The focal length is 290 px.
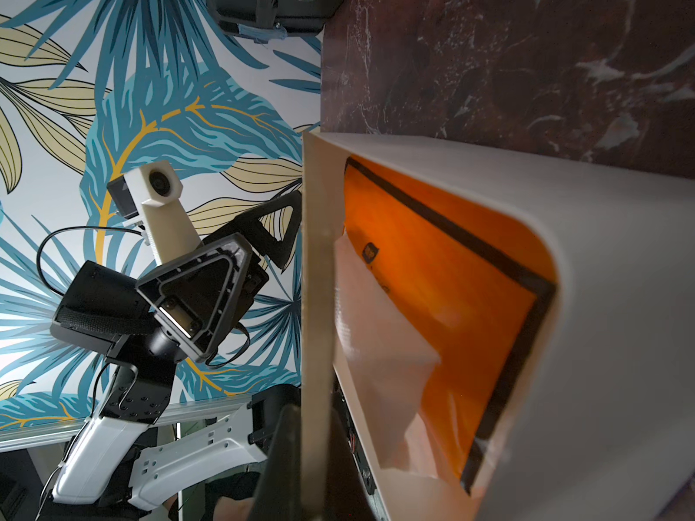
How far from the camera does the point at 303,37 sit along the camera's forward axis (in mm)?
543

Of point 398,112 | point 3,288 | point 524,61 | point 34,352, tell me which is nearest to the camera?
point 524,61

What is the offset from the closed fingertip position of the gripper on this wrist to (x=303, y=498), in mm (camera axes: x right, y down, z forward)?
(1, -2, -32)

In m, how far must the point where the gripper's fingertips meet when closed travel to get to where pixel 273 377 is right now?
0.770

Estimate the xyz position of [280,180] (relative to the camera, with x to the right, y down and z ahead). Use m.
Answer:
(-0.147, -0.160, 0.615)

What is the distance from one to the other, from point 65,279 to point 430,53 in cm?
73.8

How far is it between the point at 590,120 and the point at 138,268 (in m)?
0.711

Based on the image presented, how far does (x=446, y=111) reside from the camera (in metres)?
0.216

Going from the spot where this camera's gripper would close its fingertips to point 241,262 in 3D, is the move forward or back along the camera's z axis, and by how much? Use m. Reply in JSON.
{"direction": "forward", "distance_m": 0.078}

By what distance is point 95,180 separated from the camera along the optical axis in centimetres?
49.9

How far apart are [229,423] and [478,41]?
48.7 cm

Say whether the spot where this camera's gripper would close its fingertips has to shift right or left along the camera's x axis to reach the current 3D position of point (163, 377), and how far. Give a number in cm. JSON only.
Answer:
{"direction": "left", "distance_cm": 17.8}

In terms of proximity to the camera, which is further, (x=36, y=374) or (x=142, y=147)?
(x=36, y=374)

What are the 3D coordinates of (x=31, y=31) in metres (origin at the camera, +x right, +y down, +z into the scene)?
(-0.504, -0.341, 0.405)

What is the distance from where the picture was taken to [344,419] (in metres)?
0.338

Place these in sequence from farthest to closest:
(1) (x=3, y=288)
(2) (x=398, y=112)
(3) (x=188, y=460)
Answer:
(1) (x=3, y=288) → (3) (x=188, y=460) → (2) (x=398, y=112)

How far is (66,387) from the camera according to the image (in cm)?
61.9

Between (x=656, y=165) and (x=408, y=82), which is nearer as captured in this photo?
(x=656, y=165)

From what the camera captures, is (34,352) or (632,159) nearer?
(632,159)

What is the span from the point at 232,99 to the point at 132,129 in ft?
0.625

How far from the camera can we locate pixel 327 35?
465 mm

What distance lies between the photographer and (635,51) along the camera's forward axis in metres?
0.119

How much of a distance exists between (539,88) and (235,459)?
48.6 centimetres

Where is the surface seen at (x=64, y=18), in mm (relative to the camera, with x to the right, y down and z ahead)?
(-455, -364, 414)

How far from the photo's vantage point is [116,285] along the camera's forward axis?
0.784 ft

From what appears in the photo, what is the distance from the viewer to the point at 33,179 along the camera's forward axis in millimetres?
465

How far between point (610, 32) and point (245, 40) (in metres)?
0.564
